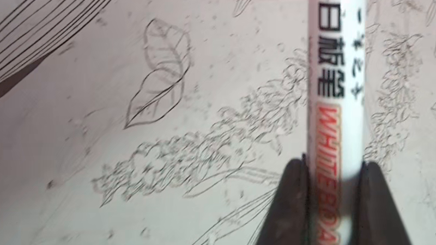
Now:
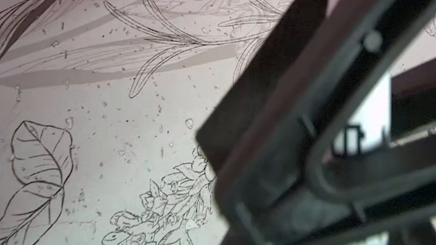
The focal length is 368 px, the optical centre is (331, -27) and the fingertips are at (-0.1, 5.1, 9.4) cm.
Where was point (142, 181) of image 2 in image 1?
[242, 86]
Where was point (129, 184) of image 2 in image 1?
[233, 87]
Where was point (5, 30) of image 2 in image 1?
out of view
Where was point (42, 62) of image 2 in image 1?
out of view
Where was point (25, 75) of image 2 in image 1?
out of view
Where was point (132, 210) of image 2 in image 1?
[234, 108]
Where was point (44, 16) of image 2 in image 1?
out of view
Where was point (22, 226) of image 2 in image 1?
[153, 101]
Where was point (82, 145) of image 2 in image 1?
[196, 47]
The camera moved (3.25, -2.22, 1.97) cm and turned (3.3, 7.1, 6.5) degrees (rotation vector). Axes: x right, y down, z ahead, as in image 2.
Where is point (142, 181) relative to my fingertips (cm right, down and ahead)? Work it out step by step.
In image 1: (242, 86)
Lens distortion: small
Corrected for the turn = (242, 86) rotated by (-3.3, -7.1, -6.5) degrees = (205, 127)
Disparity in x = 205 - 142 = 63 px
Pixels from centre = 205 - 331 = -126 px
Depth = (focal length * move right - pixels from centre * move ahead) / disparity = (368 * 3.25 - (-126) * 1.97) / 63 = (1196 - (-248.22)) / 63 = 1444.22 / 63 = 22.9 cm
Right of the camera: about -11.7 cm
Down from the camera: about 12.0 cm
Offset = (right, down, depth) - fingertips = (-11.7, 12.0, 22.9) - (-0.1, 5.1, 9.4) = (-11.6, 6.9, 13.5) cm
Is that point where the fingertips would close? no
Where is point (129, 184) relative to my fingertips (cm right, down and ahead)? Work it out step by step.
In image 1: (233, 87)
Lens distortion: small
Corrected for the turn = (233, 87) rotated by (-3.3, -7.1, -6.5) degrees = (196, 130)
Disparity in x = 196 - 129 = 67 px
Pixels from centre = 196 - 331 = -135 px
Depth = (focal length * move right - pixels from centre * move ahead) / disparity = (368 * 3.25 - (-135) * 1.97) / 67 = (1196 - (-265.95)) / 67 = 1461.95 / 67 = 21.8 cm
Right of the camera: about -11.9 cm
Down from the camera: about 11.6 cm
Offset = (right, down, depth) - fingertips = (-11.9, 11.6, 21.8) - (-0.1, 5.1, 9.4) = (-11.8, 6.5, 12.4) cm
Is that point where the fingertips would close? no
